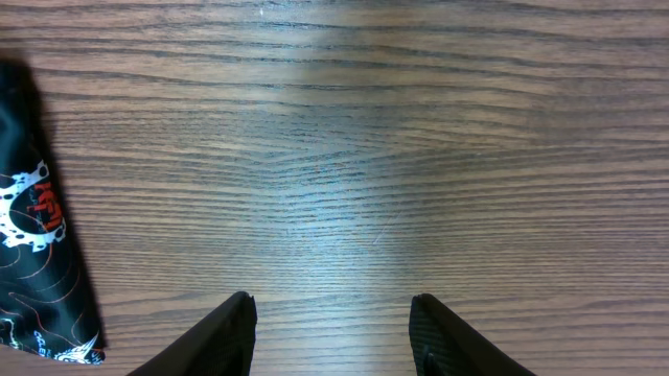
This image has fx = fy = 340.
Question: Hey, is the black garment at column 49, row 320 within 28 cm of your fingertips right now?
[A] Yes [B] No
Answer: [A]

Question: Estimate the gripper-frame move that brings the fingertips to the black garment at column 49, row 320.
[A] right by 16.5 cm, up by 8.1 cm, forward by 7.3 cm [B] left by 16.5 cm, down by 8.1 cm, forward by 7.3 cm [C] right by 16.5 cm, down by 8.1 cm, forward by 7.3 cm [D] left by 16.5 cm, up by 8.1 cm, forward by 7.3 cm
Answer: [B]

